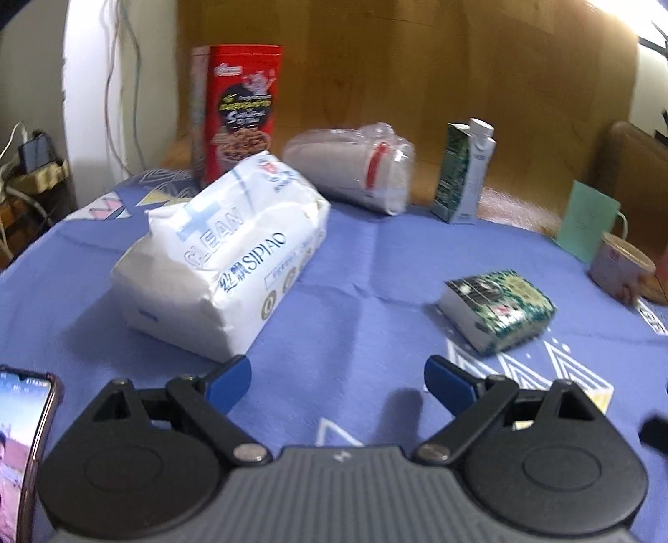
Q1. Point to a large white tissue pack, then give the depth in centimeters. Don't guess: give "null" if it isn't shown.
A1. (226,259), 13.8 cm

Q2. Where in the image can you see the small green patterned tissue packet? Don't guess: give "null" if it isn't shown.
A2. (499,307)

